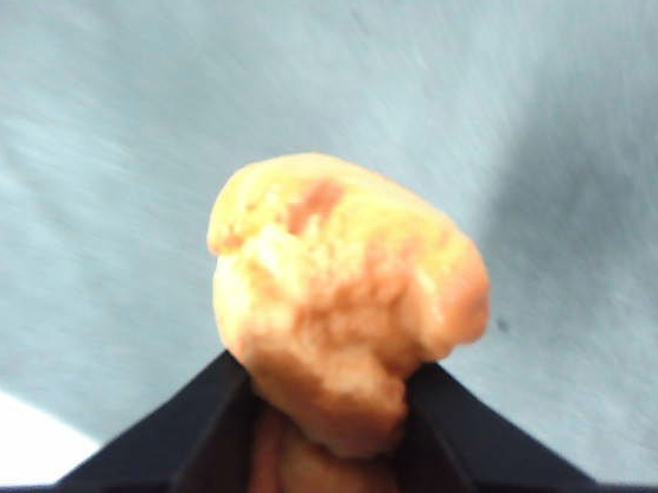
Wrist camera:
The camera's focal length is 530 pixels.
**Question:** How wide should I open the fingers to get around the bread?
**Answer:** 47 millimeters

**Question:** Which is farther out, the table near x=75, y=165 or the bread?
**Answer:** The table

